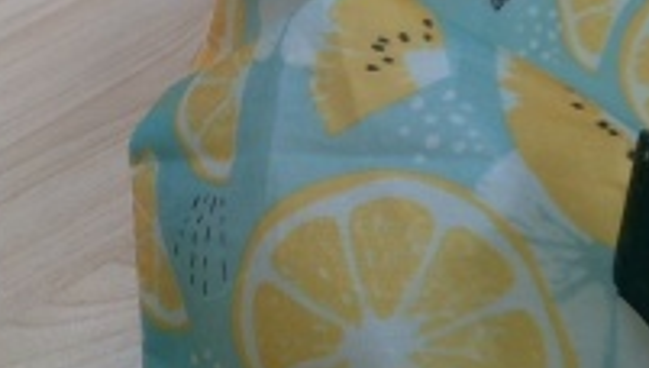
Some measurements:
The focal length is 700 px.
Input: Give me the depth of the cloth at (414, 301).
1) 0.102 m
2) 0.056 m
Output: 1
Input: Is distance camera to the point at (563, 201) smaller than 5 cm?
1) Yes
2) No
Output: 2
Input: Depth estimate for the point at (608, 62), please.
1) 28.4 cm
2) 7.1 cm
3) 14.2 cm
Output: 3
